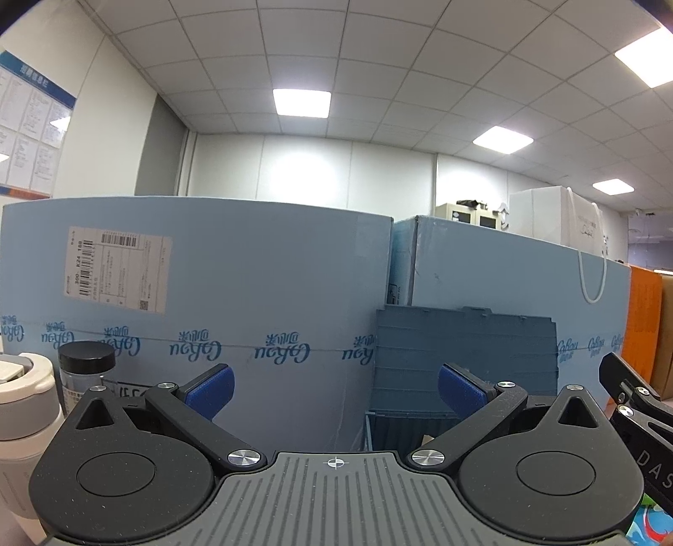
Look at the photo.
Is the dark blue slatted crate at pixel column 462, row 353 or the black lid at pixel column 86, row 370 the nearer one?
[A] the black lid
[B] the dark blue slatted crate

A

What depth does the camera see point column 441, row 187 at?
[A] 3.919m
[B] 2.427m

A

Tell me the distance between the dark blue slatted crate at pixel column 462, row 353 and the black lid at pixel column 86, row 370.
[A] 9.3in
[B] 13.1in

B

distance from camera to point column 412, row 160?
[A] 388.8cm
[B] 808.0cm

A

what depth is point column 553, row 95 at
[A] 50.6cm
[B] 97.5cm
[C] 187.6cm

C

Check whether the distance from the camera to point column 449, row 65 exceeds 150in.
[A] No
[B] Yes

A

